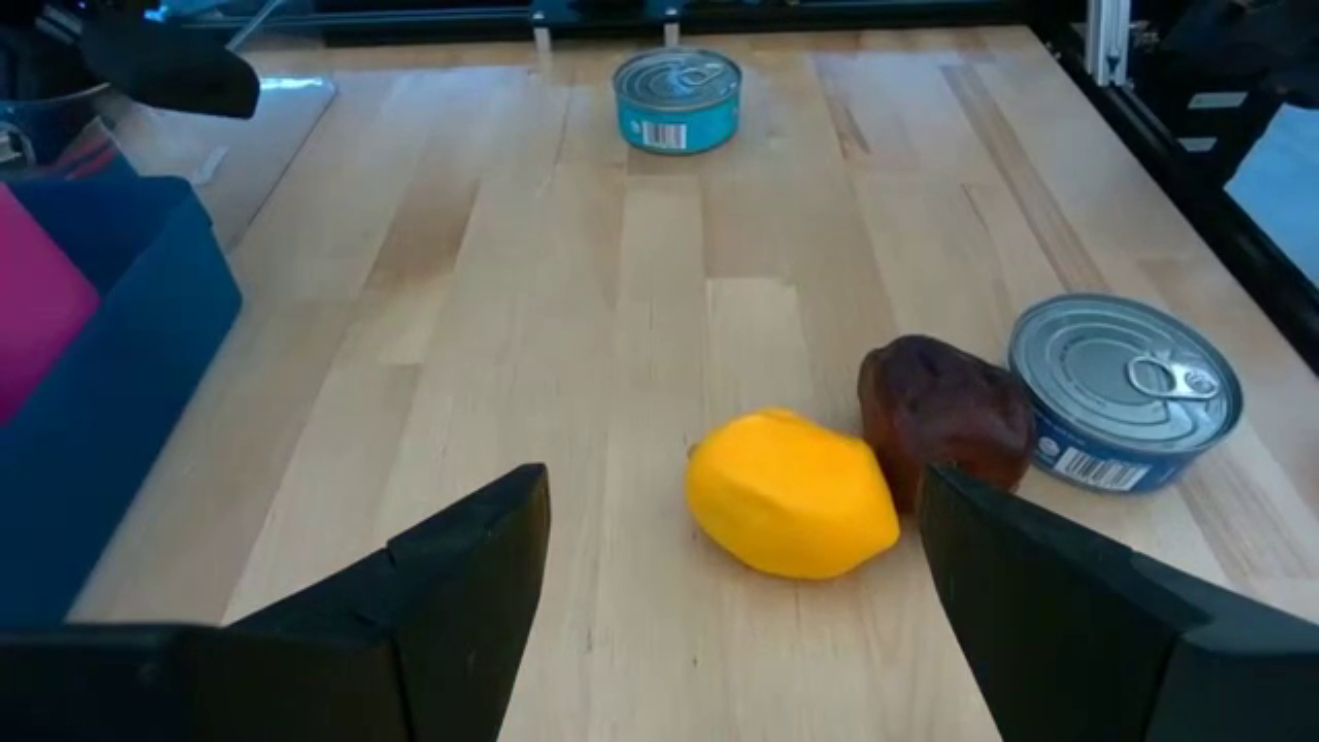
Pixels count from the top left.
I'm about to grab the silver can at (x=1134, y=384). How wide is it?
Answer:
8.2cm
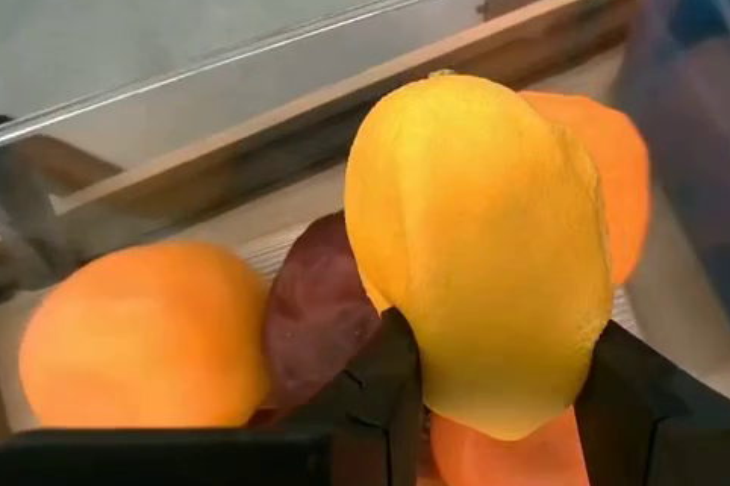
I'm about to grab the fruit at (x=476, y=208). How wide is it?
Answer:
4.9cm
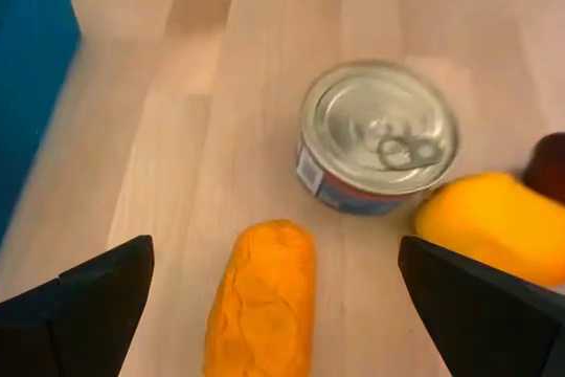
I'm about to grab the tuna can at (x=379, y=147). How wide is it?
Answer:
8.6cm
